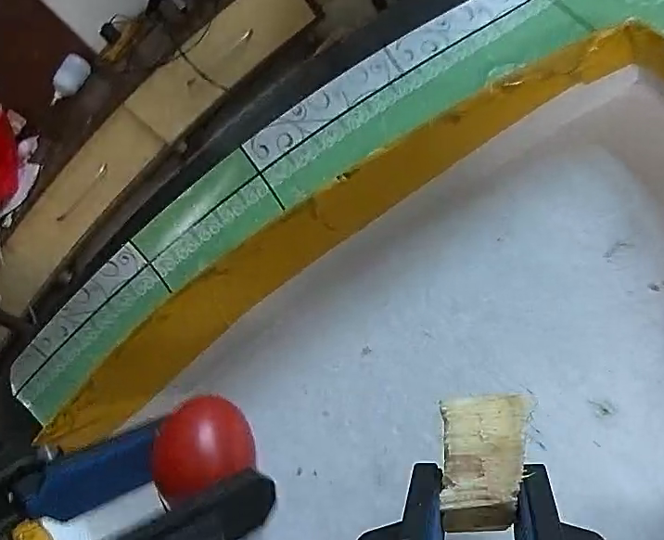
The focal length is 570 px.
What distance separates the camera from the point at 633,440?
0.129 meters

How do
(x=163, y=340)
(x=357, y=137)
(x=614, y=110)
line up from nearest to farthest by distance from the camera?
(x=614, y=110) < (x=163, y=340) < (x=357, y=137)

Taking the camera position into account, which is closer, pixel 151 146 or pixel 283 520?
pixel 283 520

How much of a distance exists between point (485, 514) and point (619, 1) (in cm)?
19.3

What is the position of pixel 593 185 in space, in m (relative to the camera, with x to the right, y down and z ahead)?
(0.081, -0.029, 0.166)

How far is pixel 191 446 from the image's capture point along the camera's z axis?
146mm

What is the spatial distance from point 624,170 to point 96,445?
181 mm

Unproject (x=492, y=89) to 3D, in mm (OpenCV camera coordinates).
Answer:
(46, -56, 163)

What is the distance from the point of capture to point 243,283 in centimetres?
18.9

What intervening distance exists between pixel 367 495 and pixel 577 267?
0.306 ft

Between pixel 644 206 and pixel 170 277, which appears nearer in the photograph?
pixel 644 206

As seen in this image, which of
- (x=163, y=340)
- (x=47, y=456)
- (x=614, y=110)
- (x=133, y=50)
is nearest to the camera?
(x=47, y=456)

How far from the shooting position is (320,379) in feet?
0.618

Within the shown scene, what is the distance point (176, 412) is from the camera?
155 millimetres

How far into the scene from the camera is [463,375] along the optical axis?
0.163 meters

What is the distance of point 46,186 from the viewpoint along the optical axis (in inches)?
63.19

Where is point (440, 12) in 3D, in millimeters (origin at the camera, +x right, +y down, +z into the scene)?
(46, -125, 253)

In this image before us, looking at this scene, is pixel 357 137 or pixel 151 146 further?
pixel 151 146

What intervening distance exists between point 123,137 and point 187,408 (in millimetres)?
1644

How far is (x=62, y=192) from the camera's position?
1.647m

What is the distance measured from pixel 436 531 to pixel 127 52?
1.900 meters

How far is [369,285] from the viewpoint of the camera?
0.634 feet

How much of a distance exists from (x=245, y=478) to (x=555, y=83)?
14.8cm
